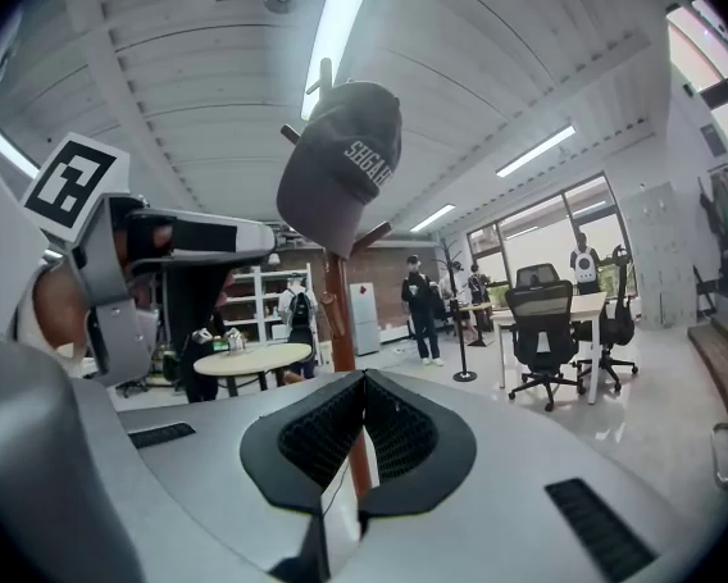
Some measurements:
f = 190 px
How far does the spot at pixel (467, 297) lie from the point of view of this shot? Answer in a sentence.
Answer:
The depth is 341 cm.
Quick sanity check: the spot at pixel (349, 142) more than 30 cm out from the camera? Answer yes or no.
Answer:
No
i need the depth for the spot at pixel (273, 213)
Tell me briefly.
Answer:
295 cm.
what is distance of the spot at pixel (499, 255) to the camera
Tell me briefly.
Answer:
Approximately 359 cm.
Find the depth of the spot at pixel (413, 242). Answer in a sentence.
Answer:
It's about 456 cm away.
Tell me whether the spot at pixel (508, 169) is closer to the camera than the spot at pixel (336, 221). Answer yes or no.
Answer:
No
